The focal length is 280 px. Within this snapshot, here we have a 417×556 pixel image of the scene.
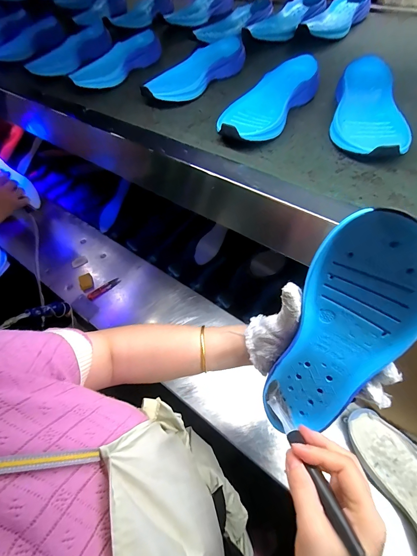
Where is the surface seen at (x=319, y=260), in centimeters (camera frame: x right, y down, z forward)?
(9.5, -1.5, 24.0)

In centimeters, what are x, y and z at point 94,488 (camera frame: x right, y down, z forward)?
(-8.1, 14.8, 19.7)

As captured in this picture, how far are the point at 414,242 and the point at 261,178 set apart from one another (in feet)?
0.731

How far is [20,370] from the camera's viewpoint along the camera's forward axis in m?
0.221

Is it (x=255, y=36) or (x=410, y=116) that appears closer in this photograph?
(x=410, y=116)

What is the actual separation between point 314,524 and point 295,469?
38 millimetres

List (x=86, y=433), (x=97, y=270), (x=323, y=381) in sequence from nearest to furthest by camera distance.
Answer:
(x=86, y=433)
(x=323, y=381)
(x=97, y=270)

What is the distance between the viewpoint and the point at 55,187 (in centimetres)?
116.5

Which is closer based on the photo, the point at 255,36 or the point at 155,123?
the point at 155,123

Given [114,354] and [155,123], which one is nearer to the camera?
[114,354]

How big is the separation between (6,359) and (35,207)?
962mm

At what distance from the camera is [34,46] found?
0.761 metres

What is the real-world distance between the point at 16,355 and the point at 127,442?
11.7 centimetres

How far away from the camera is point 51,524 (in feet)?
0.554

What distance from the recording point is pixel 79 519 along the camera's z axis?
0.181 metres

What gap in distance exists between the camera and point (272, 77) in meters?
0.488

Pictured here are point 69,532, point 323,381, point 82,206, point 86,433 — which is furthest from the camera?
point 82,206

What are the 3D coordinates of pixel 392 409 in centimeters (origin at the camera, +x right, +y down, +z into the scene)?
(36.8, 26.4, 56.1)

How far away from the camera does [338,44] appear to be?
0.647m

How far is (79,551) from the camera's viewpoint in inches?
6.73

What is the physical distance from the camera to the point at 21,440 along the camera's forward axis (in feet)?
0.600

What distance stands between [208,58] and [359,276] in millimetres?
555

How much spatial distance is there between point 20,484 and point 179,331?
0.211 m
